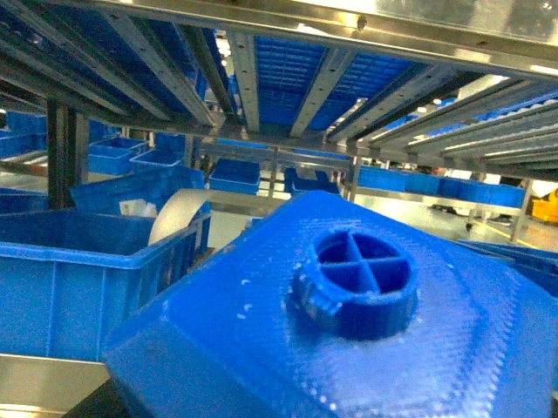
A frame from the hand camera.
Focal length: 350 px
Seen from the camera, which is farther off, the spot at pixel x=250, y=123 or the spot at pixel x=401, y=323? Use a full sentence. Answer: Comparing the spot at pixel x=250, y=123 with the spot at pixel x=401, y=323, the object at greater depth is the spot at pixel x=250, y=123.
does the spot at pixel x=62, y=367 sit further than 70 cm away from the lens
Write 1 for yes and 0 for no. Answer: 0
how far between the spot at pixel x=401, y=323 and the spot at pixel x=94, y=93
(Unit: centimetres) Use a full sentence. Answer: From the spot at pixel x=401, y=323 to the spot at pixel x=94, y=93 it is 115.8 cm.
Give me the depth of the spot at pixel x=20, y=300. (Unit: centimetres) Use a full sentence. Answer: The camera's distance to the spot at pixel x=20, y=300 comes out to 48.6 cm.
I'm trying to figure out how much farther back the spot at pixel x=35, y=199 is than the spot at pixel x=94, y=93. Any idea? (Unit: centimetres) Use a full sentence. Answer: The spot at pixel x=35, y=199 is more remote from the camera than the spot at pixel x=94, y=93 by 15.1 cm.
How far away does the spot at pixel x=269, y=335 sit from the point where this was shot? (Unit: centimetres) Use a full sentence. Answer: The photo places the spot at pixel x=269, y=335 at a depth of 6.5 cm.
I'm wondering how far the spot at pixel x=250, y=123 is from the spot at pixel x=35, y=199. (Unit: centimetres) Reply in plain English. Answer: Straight-line distance, the spot at pixel x=35, y=199 to the spot at pixel x=250, y=123: 75.3 cm.
